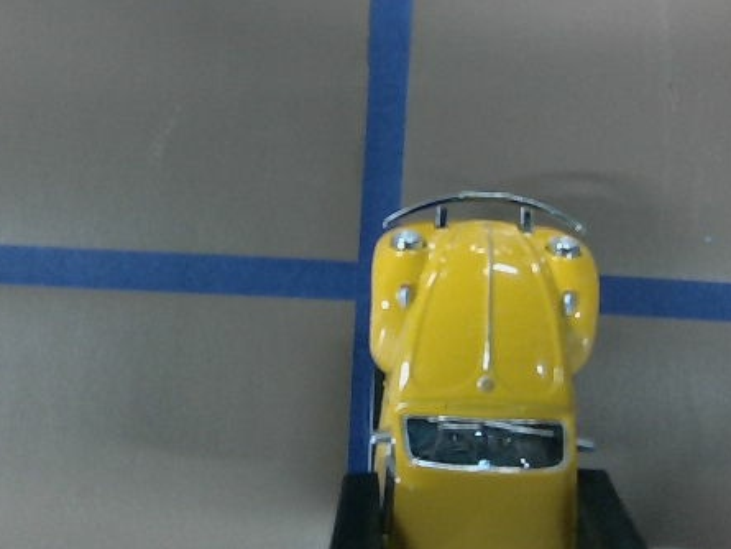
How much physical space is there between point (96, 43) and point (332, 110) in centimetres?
6.3

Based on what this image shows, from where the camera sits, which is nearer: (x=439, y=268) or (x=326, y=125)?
(x=439, y=268)

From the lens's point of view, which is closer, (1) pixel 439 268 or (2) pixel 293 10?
(1) pixel 439 268

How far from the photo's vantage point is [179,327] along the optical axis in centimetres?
19.8

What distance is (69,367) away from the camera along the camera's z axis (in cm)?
20.0

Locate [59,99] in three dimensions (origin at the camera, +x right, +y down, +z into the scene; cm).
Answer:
(-7.8, -4.5, 20.0)

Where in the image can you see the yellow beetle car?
(485, 395)

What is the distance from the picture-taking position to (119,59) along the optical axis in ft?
0.65

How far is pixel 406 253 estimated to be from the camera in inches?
6.12

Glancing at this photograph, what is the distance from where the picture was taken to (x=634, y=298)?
19.3cm

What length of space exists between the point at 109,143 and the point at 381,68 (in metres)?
0.07

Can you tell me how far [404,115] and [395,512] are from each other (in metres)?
0.10

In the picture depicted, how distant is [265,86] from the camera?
0.20m

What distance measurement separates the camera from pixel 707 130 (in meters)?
0.19

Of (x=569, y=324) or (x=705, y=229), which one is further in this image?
(x=705, y=229)

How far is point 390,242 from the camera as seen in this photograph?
0.16m

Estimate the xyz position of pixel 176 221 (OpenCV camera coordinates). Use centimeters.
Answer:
(-4.8, -1.4, 19.8)

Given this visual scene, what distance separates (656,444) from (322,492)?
3.39 inches
